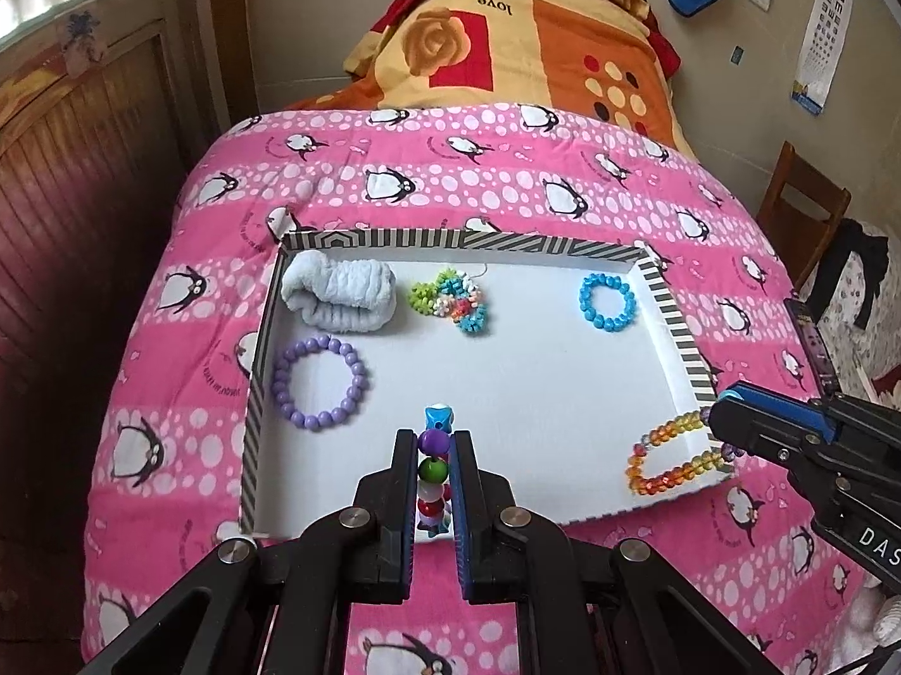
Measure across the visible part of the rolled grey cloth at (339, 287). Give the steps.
Physical size ≈ 5.2 cm
Edges: (332, 332), (344, 261)
Size in the image = √((344 - 332)² + (332 - 261)²) = 72 px
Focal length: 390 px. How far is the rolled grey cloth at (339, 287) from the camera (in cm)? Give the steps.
Depth = focal length · physical size / size in the image = 390 · 5.2 / 72 = 28.2 cm
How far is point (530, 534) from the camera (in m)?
0.073
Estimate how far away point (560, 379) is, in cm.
28.3
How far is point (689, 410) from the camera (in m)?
0.267
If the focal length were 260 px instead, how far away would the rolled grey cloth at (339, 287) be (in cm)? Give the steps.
Depth = focal length · physical size / size in the image = 260 · 5.2 / 72 = 18.8 cm
